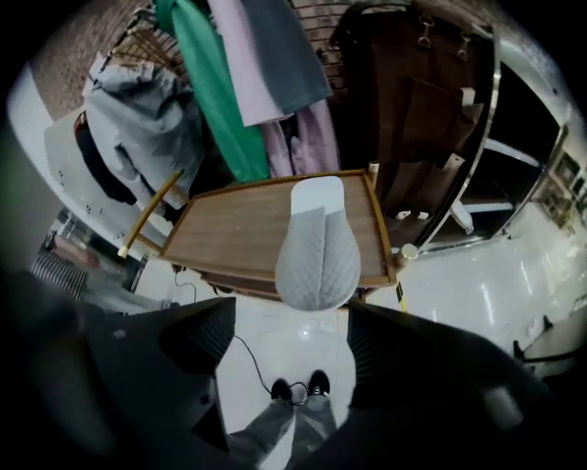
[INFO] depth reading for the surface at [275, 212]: 33.3 cm
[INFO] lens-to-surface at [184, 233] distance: 39.7 cm
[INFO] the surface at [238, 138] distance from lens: 30.4 cm
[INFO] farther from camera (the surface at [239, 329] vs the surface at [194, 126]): the surface at [239, 329]
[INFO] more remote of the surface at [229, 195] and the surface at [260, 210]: the surface at [229, 195]
